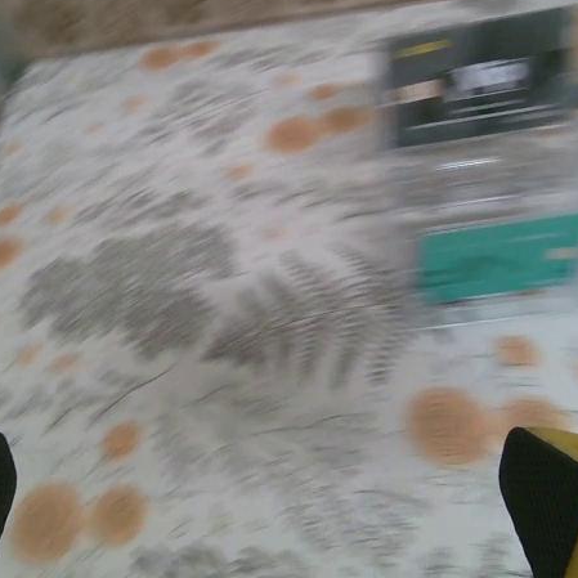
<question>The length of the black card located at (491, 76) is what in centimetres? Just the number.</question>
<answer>9</answer>
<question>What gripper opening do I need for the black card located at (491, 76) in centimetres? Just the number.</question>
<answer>5</answer>
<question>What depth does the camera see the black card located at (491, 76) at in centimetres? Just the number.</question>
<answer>25</answer>
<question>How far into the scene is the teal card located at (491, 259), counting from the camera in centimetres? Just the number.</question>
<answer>26</answer>
